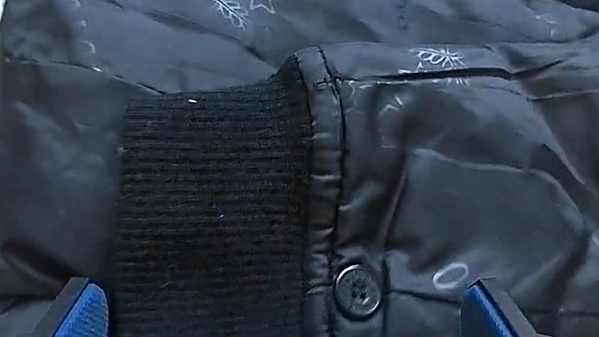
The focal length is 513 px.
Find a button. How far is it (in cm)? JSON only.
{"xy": [357, 290], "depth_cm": 13.3}
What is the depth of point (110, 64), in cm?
15.7
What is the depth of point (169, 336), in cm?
13.0
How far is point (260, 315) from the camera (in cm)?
13.2
